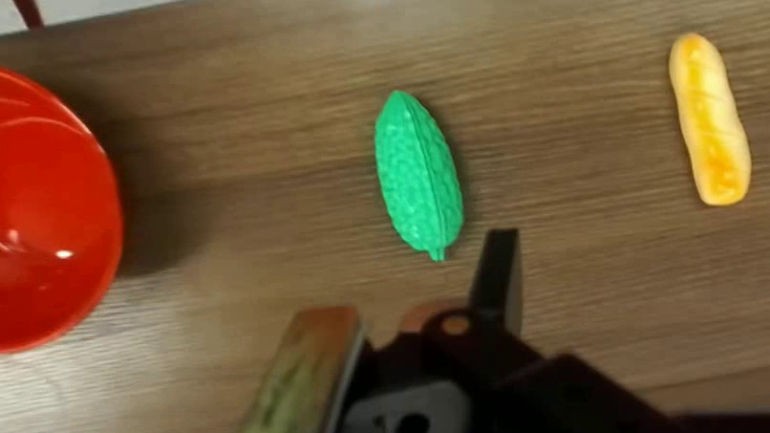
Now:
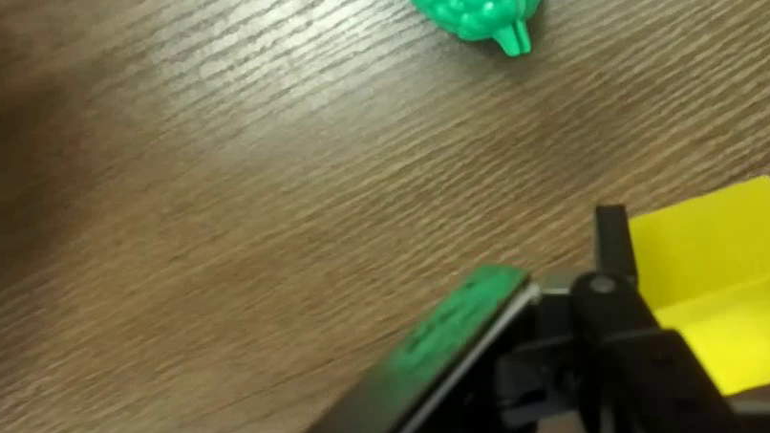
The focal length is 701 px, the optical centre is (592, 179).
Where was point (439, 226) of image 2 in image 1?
[383, 310]
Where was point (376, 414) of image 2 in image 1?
on the gripper
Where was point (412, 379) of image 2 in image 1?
on the gripper
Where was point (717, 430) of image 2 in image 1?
on the gripper
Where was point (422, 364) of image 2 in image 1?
on the gripper
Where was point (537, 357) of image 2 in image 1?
on the gripper
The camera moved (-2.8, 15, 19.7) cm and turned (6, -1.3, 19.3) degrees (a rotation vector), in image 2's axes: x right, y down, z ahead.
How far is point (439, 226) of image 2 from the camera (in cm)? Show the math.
Same point in image 1: (383, 310)
Lens distortion: small
Without the rotation = (383, 310) rotated by (-6, 1.3, -19.3) degrees = (463, 447)
Parallax in y = 447 - 226 = 221 px
Pixels from centre = 447 - 179 = 268 px
Depth = (focal length × move down - pixels from centre × move ahead) / parallax = (701 × 15 - 268 × 19.7) / 221 = (10515 - 5279.6) / 221 = 5235.4 / 221 = 23.7 cm
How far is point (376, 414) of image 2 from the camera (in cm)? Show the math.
Same point in image 1: it moves with the camera, so can't triangulate
Estimated depth ≈ 9.3 cm
